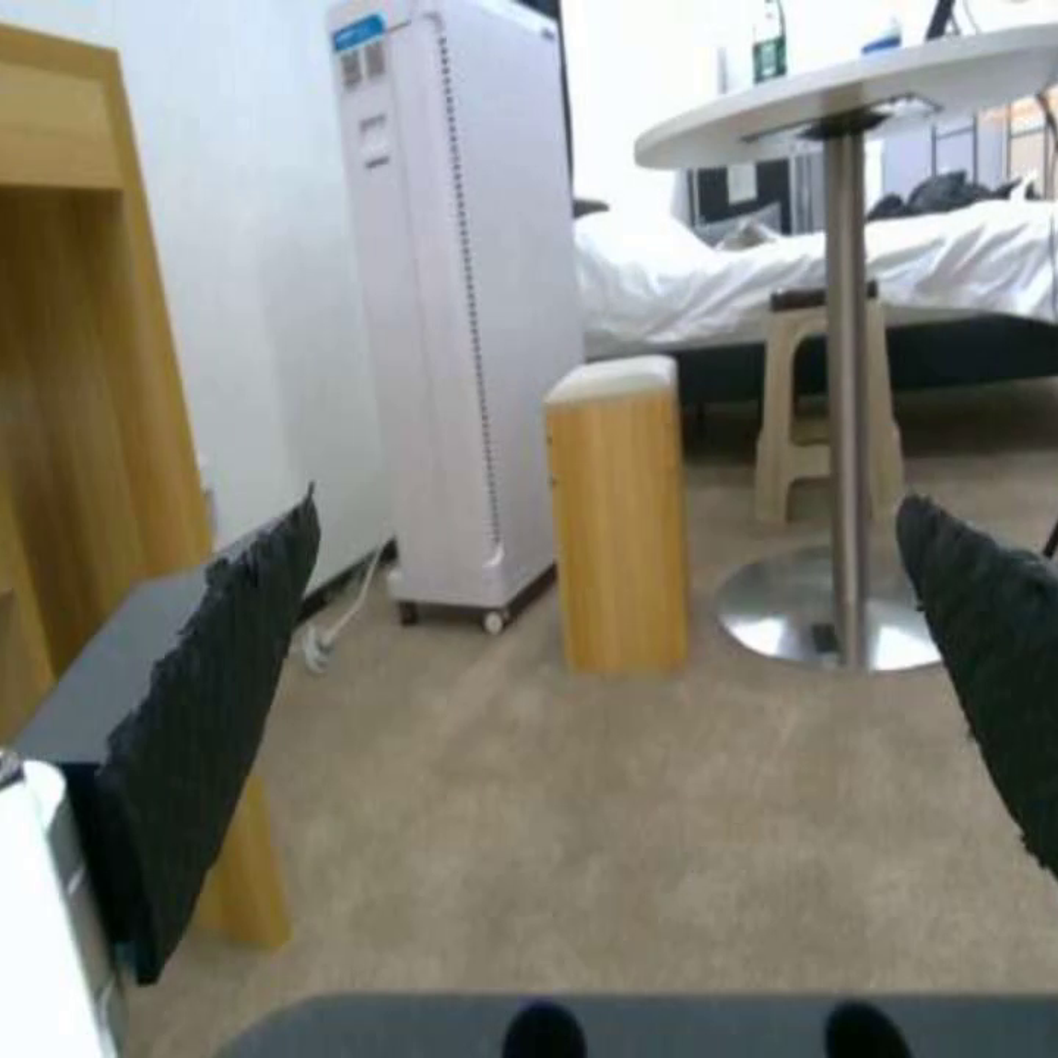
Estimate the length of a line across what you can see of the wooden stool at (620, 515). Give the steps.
Real size ≈ 22.6 cm
Opposite edges: (556, 519), (684, 512)
Size in the image = √((684 − 556)² + (519 − 512)²) = 128 px
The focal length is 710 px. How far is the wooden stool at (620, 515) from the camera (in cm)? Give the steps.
Distance = focal length × real size / size in the image = 710 × 22.6 / 128 = 125.4 cm
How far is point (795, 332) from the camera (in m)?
1.824
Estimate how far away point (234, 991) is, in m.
0.803
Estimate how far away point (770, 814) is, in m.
0.908
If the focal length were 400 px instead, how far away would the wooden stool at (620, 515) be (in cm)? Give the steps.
Distance = focal length × real size / size in the image = 400 × 22.6 / 128 = 70.6 cm
